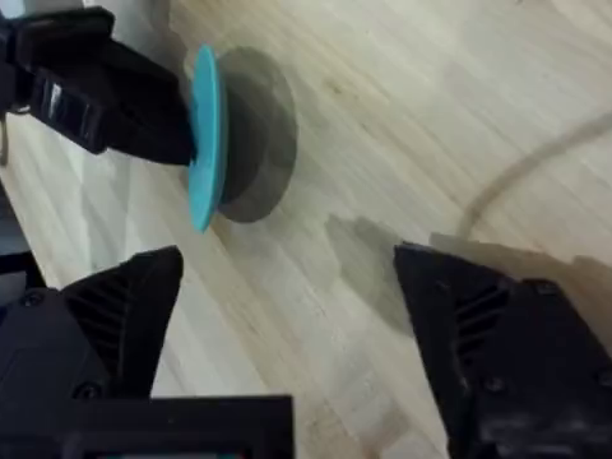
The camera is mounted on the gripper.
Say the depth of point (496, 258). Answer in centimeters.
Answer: 20.3 centimeters.
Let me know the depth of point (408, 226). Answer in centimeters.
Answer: 22.9 centimeters.
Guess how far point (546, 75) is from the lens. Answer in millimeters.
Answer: 179 millimeters.
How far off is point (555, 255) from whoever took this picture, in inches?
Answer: 7.3 inches.
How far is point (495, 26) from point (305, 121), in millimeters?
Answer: 109 millimeters.
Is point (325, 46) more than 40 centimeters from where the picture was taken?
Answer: No.
